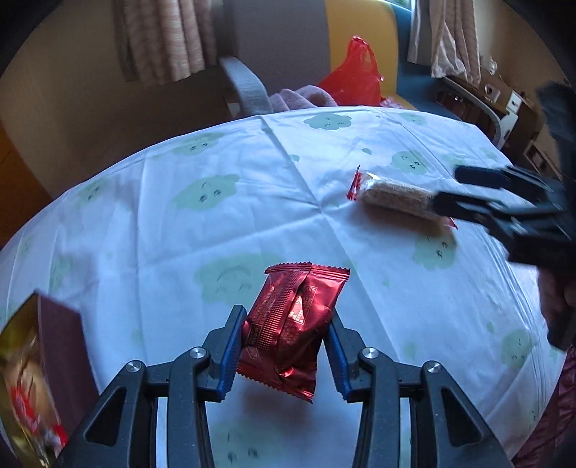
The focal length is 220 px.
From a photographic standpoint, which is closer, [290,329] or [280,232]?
[290,329]

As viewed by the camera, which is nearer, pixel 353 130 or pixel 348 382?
pixel 348 382

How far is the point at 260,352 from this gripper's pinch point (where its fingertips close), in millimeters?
41

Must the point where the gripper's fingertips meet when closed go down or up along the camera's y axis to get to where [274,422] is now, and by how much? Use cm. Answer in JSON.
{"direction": "down", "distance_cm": 7.3}

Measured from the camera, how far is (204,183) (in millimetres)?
207

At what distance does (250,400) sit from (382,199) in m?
0.189

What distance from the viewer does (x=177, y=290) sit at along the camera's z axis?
0.154 m

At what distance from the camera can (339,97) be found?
1.548ft

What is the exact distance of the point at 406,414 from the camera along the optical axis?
105mm

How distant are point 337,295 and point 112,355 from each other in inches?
6.75

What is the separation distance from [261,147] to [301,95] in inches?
14.08

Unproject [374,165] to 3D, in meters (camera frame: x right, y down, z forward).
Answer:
(0.102, -0.097, 0.220)

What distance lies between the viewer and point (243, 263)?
0.166 metres

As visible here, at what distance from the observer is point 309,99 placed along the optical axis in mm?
444

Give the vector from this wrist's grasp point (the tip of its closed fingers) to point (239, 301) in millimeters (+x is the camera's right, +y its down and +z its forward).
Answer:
(-30, 1, 21)

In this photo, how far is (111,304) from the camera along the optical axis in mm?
141

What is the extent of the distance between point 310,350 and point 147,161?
279 millimetres

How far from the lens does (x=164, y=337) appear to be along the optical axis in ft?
0.443

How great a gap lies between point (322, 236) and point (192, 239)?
108 millimetres

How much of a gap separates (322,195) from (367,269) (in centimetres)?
7.9

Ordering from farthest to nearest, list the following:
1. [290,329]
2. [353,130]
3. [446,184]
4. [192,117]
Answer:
[192,117] > [353,130] > [446,184] > [290,329]

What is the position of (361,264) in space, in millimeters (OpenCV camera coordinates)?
(61, 10, 164)

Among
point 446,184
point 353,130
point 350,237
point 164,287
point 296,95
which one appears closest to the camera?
point 164,287

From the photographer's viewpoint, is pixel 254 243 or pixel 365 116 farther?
pixel 365 116

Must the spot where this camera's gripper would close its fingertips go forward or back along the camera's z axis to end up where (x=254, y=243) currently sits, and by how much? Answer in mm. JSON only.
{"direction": "forward", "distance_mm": 44}

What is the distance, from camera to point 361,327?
14.1 centimetres

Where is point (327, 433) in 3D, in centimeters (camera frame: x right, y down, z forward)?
(2.8, 11.6, 10.4)
